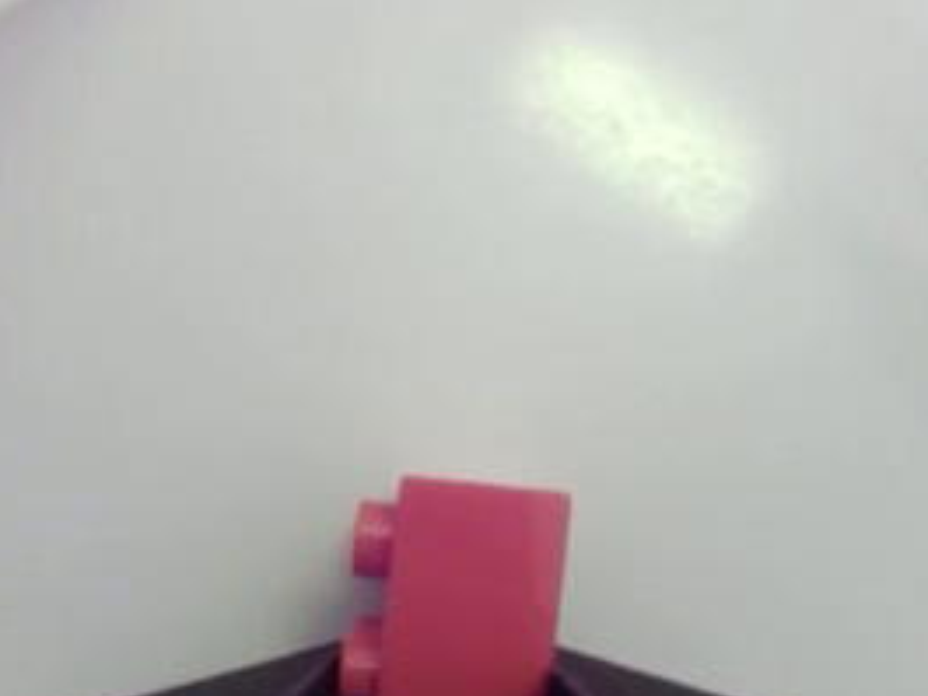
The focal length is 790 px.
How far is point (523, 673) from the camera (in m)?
0.094
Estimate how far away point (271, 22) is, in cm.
12.4
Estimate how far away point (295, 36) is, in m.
0.124
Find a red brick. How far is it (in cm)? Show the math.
Position in the image: (464, 610)
Opposite edges: (369, 612), (553, 631)
Apparent size = √((553 − 369)² + (631 − 612)²) = 185 px
Physical size ≈ 2.3 cm
Distance = focal length × physical size ÷ apparent size = 790 × 2.3 ÷ 185 = 9.8 cm
